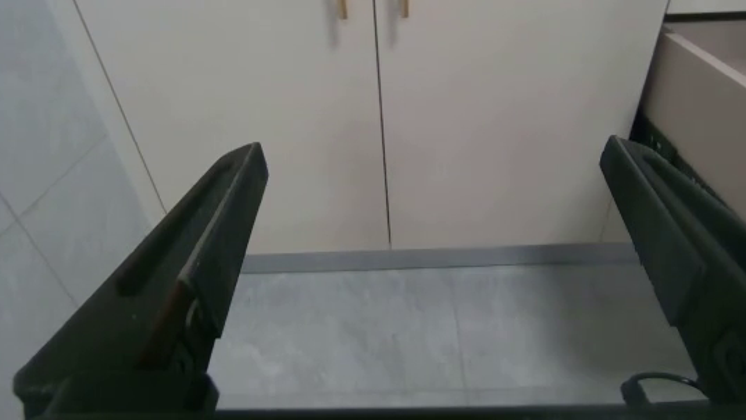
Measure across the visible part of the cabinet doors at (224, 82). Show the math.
True size ~ 40.1 cm
Endpoints: (113, 90), (376, 73)
Size in pixels = sqrt((376 - 113)**2 + (90 - 73)**2) = 264 px
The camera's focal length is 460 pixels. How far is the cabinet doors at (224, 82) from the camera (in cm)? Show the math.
Depth = focal length * true size / size in pixels = 460 * 40.1 / 264 = 69.9 cm
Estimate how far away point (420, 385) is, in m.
0.849
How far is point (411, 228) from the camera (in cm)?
90.3
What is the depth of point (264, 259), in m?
0.990
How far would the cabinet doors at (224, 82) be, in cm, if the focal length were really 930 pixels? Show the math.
Depth = focal length * true size / size in pixels = 930 * 40.1 / 264 = 141.3 cm
